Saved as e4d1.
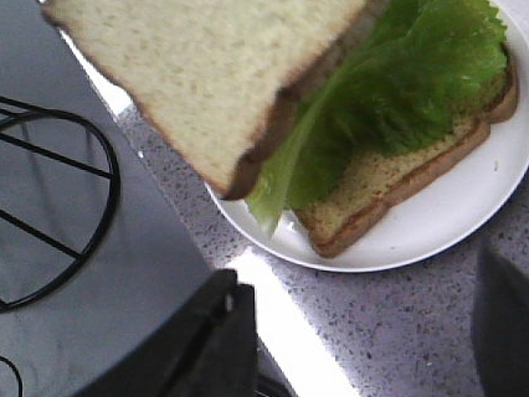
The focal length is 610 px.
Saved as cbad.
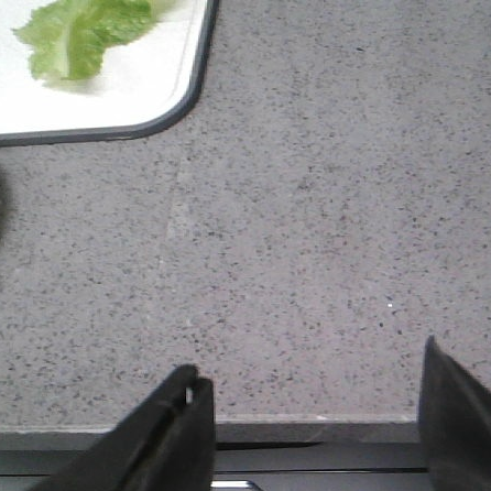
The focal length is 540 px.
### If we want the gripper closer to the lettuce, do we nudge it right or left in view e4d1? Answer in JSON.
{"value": "right"}

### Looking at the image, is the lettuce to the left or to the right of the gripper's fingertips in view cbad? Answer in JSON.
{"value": "left"}

